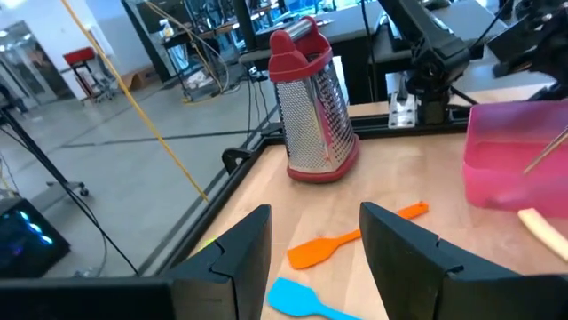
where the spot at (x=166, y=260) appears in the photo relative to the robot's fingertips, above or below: Below
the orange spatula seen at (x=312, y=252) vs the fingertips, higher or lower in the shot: Lower
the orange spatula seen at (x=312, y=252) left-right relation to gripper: Right
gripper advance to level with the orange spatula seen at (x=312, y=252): 8.9 inches
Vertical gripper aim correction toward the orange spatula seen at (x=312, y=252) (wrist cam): Down
